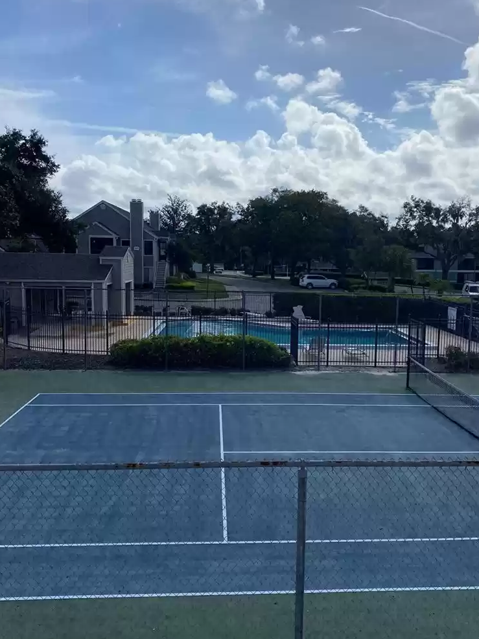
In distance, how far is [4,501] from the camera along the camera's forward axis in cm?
957

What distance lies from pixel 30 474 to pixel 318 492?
4.40 m

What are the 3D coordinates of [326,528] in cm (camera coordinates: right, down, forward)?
(114, 274, 884)

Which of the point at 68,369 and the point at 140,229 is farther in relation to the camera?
the point at 140,229

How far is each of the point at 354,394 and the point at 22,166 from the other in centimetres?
3614

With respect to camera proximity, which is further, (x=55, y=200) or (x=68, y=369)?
(x=55, y=200)

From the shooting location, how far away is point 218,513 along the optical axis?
30.3 ft

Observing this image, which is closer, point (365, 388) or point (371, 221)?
point (365, 388)

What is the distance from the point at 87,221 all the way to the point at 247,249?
2334cm

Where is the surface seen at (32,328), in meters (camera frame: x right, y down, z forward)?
(-8.59, 0.36, 28.18)

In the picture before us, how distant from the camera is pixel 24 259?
33.9 m

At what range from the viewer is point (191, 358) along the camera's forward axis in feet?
69.1

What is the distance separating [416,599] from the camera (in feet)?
22.9

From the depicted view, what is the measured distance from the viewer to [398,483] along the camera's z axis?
33.9ft

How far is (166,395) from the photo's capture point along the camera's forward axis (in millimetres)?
17341

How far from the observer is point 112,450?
12.4 meters

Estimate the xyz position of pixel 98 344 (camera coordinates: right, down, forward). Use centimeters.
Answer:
(-539, 95, 2589)

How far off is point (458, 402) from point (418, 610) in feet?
30.8

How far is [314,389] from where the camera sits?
18382 mm

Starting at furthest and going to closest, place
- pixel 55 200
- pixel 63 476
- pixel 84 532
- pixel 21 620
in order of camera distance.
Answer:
1. pixel 55 200
2. pixel 63 476
3. pixel 84 532
4. pixel 21 620

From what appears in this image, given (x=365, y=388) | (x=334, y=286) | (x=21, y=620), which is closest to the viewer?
(x=21, y=620)

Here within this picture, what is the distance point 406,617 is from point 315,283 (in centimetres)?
5302

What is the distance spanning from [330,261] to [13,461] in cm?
5589
